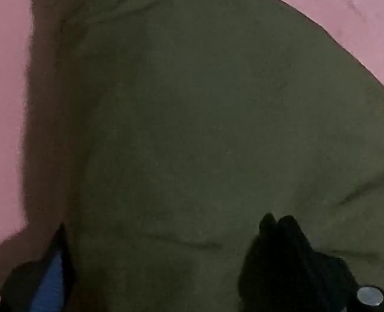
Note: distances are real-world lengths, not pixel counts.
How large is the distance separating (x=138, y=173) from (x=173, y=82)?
0.032 meters

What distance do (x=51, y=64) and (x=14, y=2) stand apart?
1.47 inches

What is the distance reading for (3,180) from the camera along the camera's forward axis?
109mm

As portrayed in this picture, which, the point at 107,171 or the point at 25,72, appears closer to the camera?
the point at 107,171

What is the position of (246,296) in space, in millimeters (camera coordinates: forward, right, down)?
(96, 15, 39)

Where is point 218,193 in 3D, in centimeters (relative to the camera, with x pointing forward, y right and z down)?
(10.7, 0.8, 1.1)

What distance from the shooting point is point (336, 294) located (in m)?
0.077

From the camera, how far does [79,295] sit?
9.5cm

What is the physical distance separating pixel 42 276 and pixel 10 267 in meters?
0.027

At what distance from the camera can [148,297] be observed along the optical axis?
3.43 inches

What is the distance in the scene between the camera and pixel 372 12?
39.6cm

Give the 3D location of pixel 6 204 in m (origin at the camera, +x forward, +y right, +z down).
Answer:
(0.107, -0.059, 0.016)

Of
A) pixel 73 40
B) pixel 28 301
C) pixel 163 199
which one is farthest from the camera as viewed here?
pixel 73 40

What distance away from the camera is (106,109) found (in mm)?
106

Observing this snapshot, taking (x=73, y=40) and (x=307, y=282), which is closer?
(x=307, y=282)

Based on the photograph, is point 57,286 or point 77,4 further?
point 77,4

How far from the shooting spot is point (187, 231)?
9.6 centimetres

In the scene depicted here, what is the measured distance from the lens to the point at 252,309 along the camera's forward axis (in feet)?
0.310

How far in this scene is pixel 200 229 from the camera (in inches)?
3.87

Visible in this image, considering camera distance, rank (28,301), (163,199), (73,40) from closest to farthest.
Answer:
(28,301)
(163,199)
(73,40)

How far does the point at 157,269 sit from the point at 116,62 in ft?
0.212

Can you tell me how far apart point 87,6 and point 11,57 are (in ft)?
0.121
